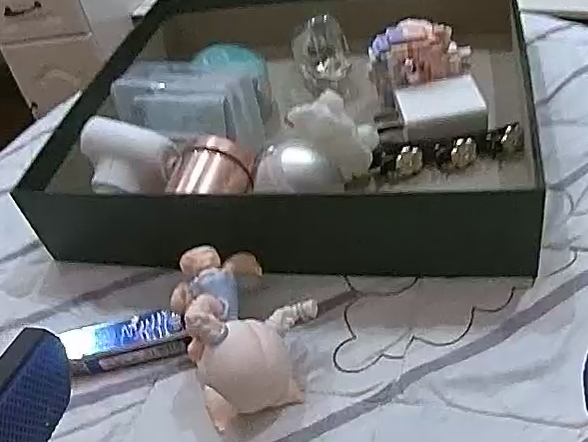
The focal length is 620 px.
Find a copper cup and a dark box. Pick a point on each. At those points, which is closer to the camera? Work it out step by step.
Copper cup: pixel (215, 165), depth ≈ 31.8 cm
Dark box: pixel (481, 219), depth ≈ 25.8 cm
Comparison: 25.8 < 31.8
Closer to the camera: dark box
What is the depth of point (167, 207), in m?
0.289
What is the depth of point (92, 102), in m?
0.393
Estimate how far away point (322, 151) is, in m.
0.315
